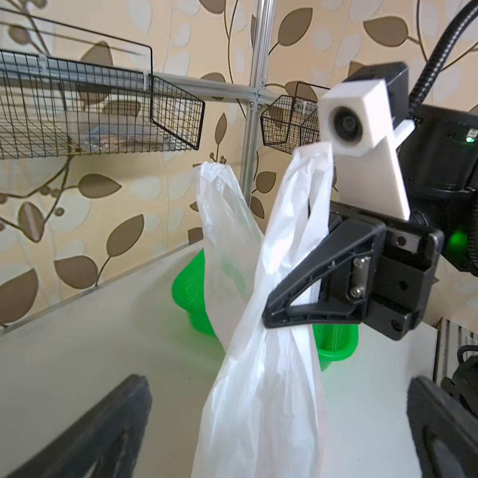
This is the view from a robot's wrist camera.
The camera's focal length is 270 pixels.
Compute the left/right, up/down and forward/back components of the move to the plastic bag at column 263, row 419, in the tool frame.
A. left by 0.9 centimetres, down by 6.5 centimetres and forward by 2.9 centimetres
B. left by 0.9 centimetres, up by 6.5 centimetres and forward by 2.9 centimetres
A
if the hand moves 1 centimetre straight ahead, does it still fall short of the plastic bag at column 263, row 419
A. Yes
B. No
A
